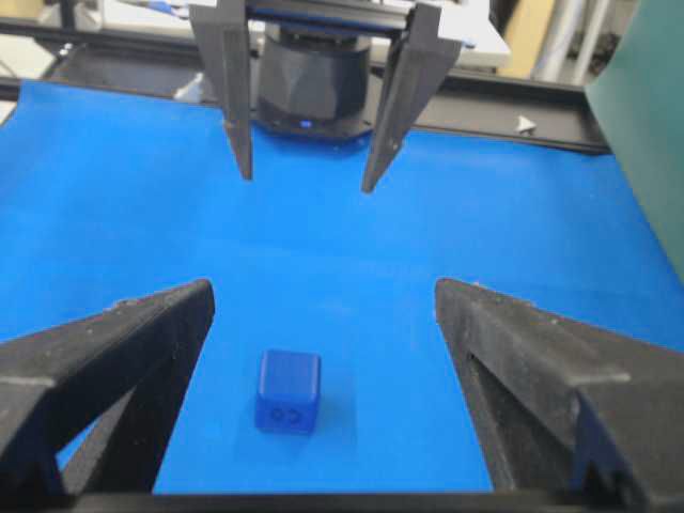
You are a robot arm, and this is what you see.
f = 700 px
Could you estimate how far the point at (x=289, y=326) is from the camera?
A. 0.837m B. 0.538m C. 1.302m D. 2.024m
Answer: B. 0.538m
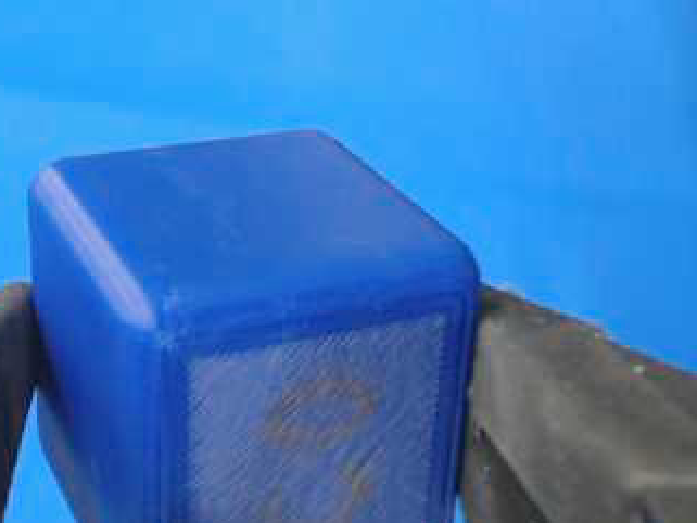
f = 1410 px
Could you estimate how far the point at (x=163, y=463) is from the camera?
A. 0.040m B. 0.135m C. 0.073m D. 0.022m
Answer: B. 0.135m
